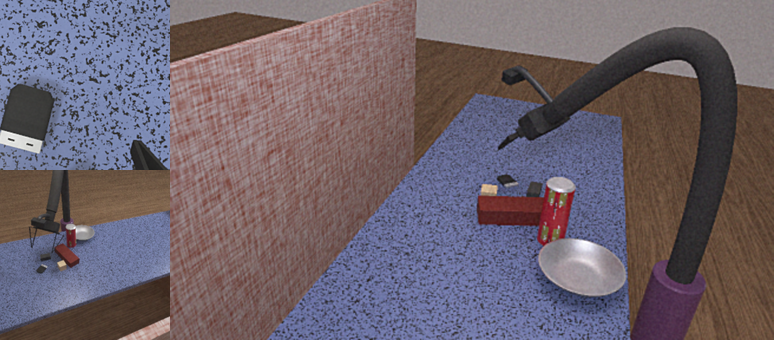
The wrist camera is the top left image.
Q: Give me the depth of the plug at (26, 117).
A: 9.5 inches
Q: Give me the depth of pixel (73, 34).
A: 10.8 inches
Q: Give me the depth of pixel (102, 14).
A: 11.2 inches
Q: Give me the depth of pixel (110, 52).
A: 11.1 inches
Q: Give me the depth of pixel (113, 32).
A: 11.2 inches
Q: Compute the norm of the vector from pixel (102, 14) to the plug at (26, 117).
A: 4.5 inches
